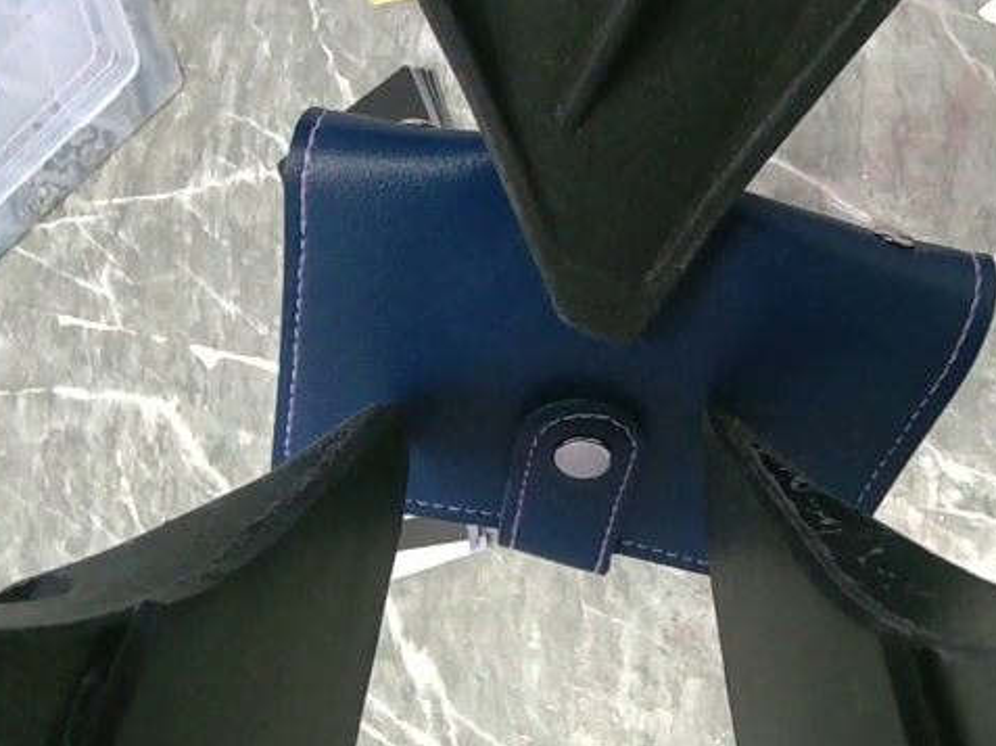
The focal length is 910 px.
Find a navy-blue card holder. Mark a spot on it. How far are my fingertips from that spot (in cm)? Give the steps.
Where the fingertips would meet: pixel (551, 427), depth: about 14.9 cm
Navy-blue card holder: pixel (395, 295), depth: about 13.9 cm
Forward = object depth - fingertip depth = 13.9 - 14.9 = -1.0 cm
Right of the fingertips: about -2.4 cm
Down from the fingertips: about -2.1 cm
Total distance = sqrt(forward^2 + right^2 + down^2) = sqrt((-1.0)^2 + (-2.4)^2 + (-2.1)^2) = 3.3 cm
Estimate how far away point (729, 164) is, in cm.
11.3
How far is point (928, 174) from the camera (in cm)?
31.2
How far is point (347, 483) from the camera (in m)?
0.110
